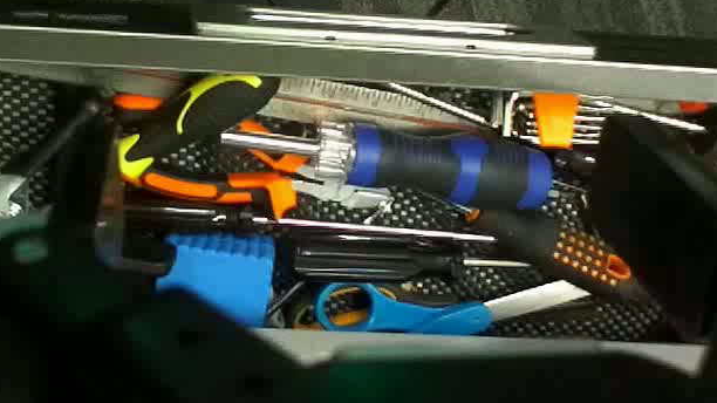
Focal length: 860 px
Depth of the spot at pixel (408, 135) from the viewer (centimeters)? No need to be exact.
Estimated at 53 centimeters.
Depth of the spot at pixel (286, 206) from the viewer (centimeters)? No need to be exact.
Estimated at 53 centimeters.
Depth of the spot at pixel (560, 115) from the viewer (centimeters)? No need to be exact.
Estimated at 52 centimeters.
Depth of the spot at pixel (558, 300) from the viewer (centimeters)? No need to be exact.
Estimated at 58 centimeters.
Depth of the spot at pixel (376, 301) from the viewer (centimeters)? No need to be exact.
Estimated at 55 centimeters.
Depth of the spot at pixel (232, 116) from the viewer (centimeters)? No need to be exact.
Estimated at 49 centimeters.
what's the real distance the spot at pixel (408, 135) to the spot at pixel (232, 116)
Answer in centimeters. No need to be exact.
That's roughly 11 centimeters.
